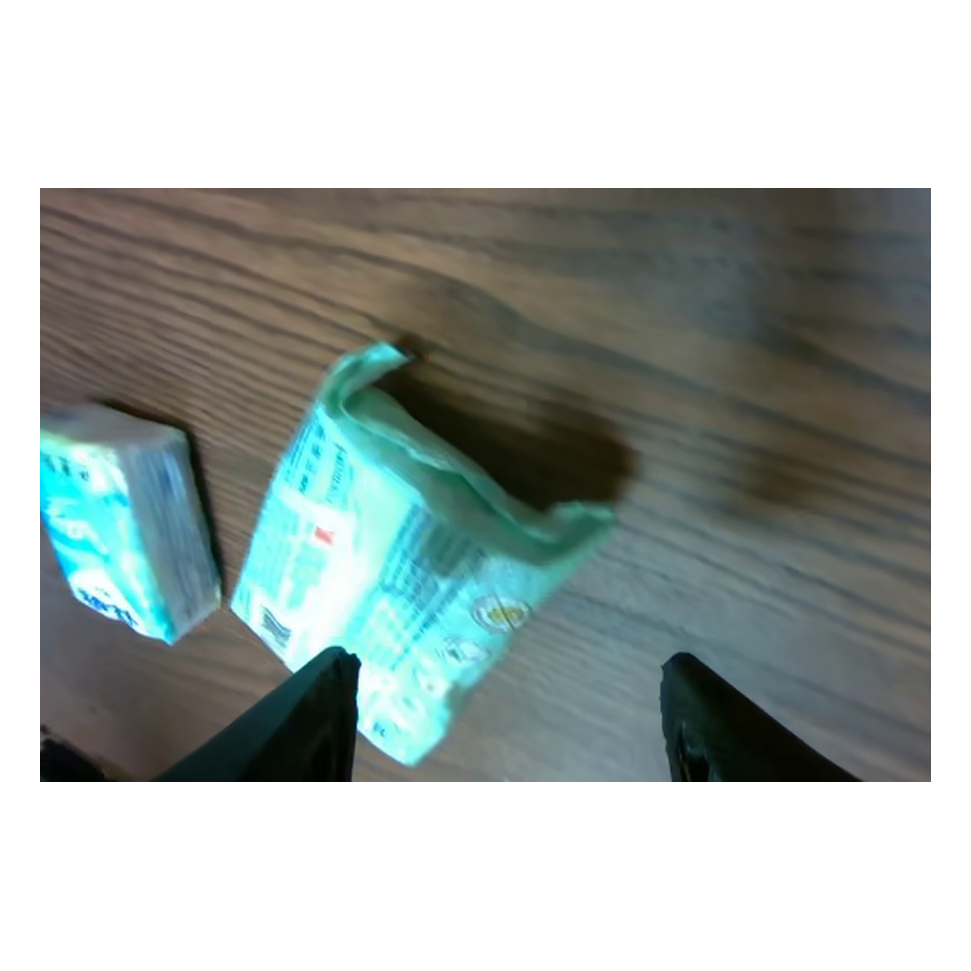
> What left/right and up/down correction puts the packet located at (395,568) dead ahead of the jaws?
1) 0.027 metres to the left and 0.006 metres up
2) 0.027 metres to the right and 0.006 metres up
1
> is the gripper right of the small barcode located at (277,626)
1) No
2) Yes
2
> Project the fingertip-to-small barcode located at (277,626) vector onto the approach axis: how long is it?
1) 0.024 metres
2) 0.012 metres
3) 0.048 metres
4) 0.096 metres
3
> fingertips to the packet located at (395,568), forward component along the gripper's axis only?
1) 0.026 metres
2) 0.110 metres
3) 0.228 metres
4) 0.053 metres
1
